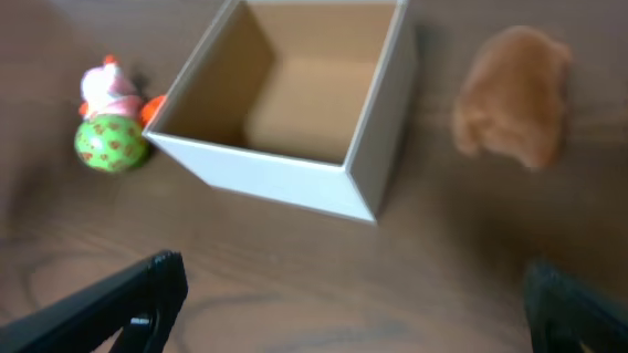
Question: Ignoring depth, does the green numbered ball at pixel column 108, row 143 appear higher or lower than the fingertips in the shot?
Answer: Higher

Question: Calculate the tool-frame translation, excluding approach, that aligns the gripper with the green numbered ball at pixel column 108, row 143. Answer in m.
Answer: 0.259 m to the left, then 0.077 m down

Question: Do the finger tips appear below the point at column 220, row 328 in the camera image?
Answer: No

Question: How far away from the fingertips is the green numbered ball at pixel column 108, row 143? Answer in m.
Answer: Approx. 0.386 m

